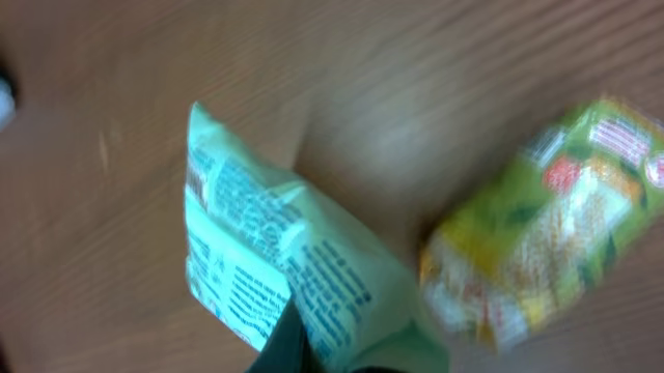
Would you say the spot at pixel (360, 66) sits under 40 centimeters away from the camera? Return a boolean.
true

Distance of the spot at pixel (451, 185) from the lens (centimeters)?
21.1 centimeters

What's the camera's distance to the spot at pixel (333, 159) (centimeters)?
23.0 centimeters

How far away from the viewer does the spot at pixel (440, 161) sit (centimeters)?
21.2 centimeters

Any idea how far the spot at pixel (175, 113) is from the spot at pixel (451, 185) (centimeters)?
20.9 centimeters

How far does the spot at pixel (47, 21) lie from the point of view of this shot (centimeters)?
28.8 centimeters

